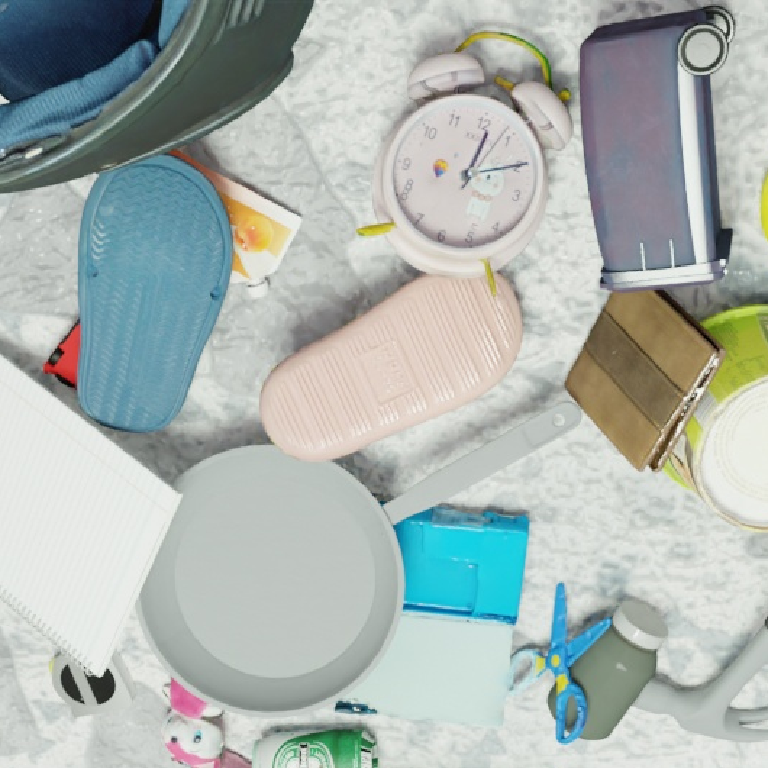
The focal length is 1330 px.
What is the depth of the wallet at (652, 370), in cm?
90.1
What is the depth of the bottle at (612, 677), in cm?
104.3
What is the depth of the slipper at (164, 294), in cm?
92.7
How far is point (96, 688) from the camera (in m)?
1.126
